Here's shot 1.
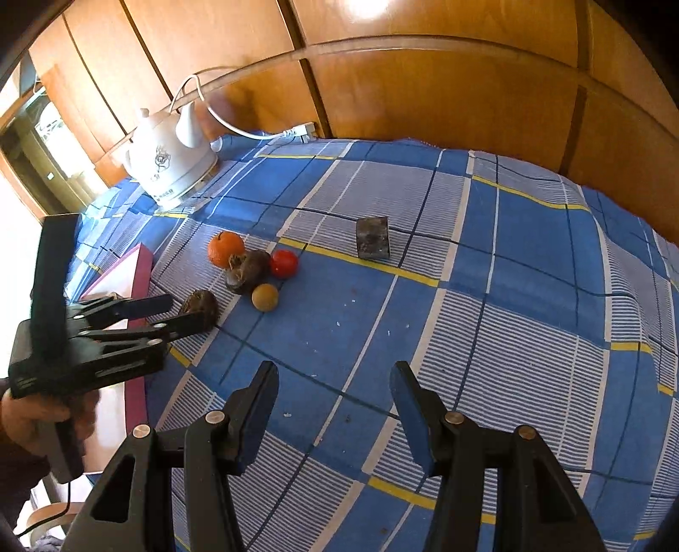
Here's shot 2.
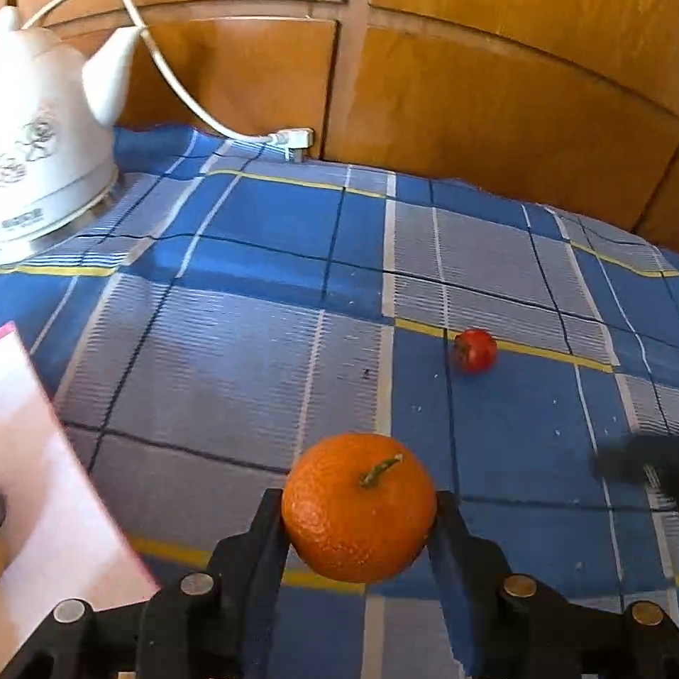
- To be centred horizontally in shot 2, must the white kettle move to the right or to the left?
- Right.
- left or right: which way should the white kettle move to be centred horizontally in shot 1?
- Right.
